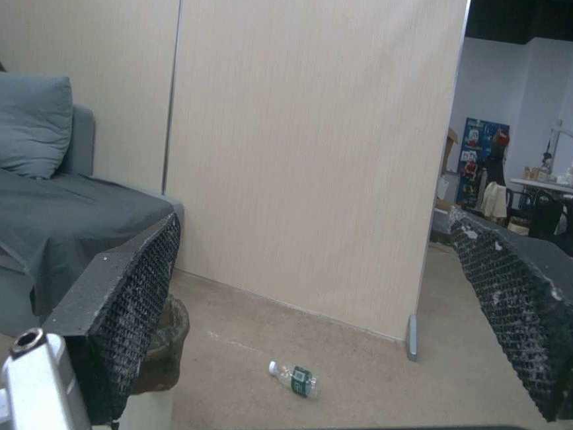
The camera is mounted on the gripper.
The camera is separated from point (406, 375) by 1.30 meters.
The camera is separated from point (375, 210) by 1.50 meters.
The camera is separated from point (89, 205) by 1.23 meters.
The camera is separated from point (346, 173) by 1.51 meters.
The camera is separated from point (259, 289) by 1.66 meters.
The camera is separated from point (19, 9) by 1.70 meters.
